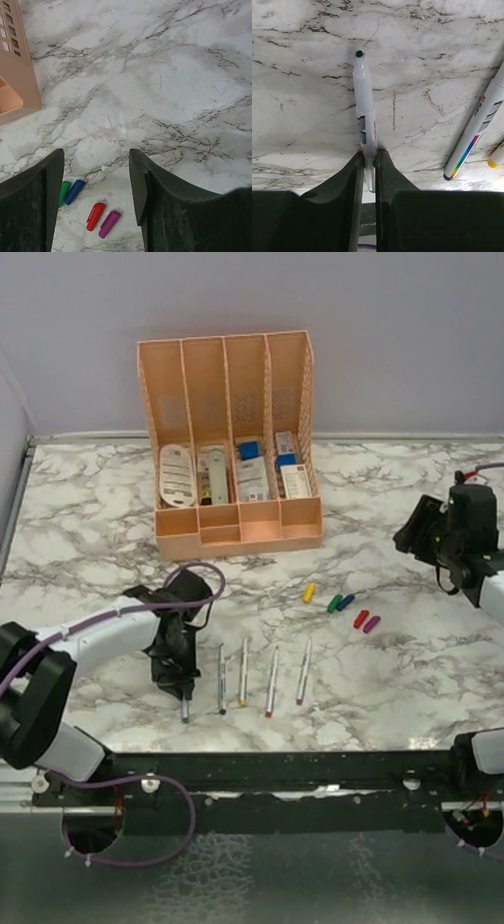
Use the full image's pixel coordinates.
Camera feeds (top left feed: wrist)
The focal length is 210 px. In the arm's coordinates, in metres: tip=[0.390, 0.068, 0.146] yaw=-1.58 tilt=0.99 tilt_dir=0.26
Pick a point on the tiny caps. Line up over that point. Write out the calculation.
Tiny caps: pixel (95, 215)
Spot straight below the gripper: (136, 146)
Offset right in the image ≈ -0.056 m
Offset up in the image ≈ -0.093 m
Image right, in the arm's axes = (cos(yaw), sin(yaw)) = (cos(-1.58), sin(-1.58)) = (-0.009, -1.000)
Image up, in the arm's axes = (-sin(yaw), cos(yaw)) = (1.000, -0.009)
Move = offset right · image right + offset up · image up = -0.056 · (-0.009, -1.000) + (-0.093) · (1.000, -0.009) = (-0.092, 0.057) m
Goal = tip + move = (0.390, 0.068) + (-0.092, 0.057) = (0.298, 0.125) m
Length of the move = √((-0.092)² + 0.057²) = 0.108 m
Lined up to begin with (within 0.02 m)? 0.108 ≥ 0.02, so no
